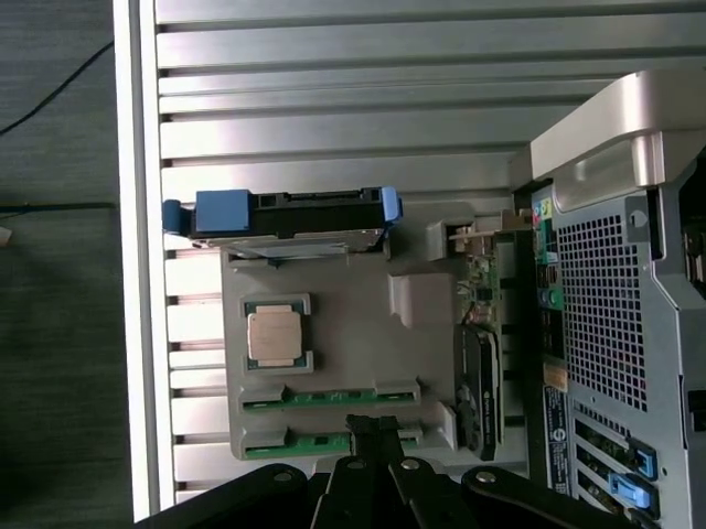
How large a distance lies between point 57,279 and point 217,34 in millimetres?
1119

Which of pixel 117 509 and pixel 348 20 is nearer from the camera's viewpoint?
pixel 348 20

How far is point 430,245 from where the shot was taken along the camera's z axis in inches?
14.18

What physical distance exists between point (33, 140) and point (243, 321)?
1.267 meters

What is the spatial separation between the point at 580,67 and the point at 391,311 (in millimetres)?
275

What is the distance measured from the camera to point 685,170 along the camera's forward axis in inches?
8.82

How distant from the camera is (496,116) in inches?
14.99

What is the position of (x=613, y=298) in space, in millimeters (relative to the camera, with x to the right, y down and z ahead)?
(157, 17, 258)

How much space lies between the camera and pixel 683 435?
0.686ft

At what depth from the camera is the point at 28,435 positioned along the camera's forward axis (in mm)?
1194

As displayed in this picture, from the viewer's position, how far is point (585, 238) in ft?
0.950

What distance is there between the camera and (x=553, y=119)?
1.249 ft

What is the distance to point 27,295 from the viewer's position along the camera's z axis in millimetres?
1210

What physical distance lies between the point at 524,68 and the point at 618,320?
0.804 ft

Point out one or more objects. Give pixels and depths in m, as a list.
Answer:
- ram (331, 393): 0.357 m
- twin stick (292, 444): 0.348 m
- grey holder (354, 331): 0.366 m

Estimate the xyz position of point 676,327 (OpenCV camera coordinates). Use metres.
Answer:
(0.158, 0.028, 0.209)

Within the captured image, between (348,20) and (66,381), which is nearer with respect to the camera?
(348,20)
